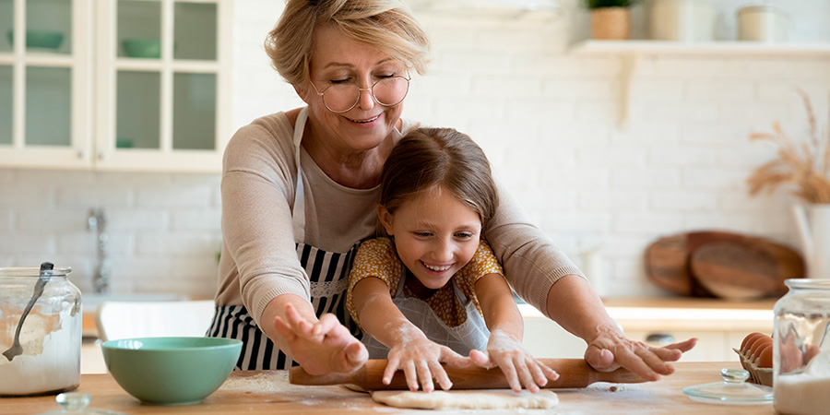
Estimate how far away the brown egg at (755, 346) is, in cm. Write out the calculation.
Edge pixels: (743, 352), (770, 337)
True span: about 4.6 cm
Span in pixels = sqrt((770 - 743)^2 + (352 - 337)^2) = 31 px
Focal length: about 830 px
Depth = focal length * true span / span in pixels = 830 * 4.6 / 31 = 123.2 cm
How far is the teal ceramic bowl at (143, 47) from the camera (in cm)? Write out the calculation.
Edge pixels: (121, 47), (160, 48)
True span: about 14.1 cm
Span in pixels = sqrt((160 - 121)^2 + (48 - 47)^2) = 39 px
Depth = focal length * true span / span in pixels = 830 * 14.1 / 39 = 300.1 cm
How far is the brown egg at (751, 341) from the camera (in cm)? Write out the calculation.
Edge pixels: (739, 349), (767, 335)
True span: about 4.8 cm
Span in pixels = sqrt((767 - 739)^2 + (349 - 335)^2) = 31 px
Depth = focal length * true span / span in pixels = 830 * 4.8 / 31 = 128.5 cm
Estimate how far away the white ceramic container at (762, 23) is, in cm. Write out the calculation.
Edge pixels: (737, 23), (788, 23)
True span: about 20.0 cm
Span in pixels = 788 - 737 = 51 px
Depth = focal length * true span / span in pixels = 830 * 20.0 / 51 = 325.5 cm
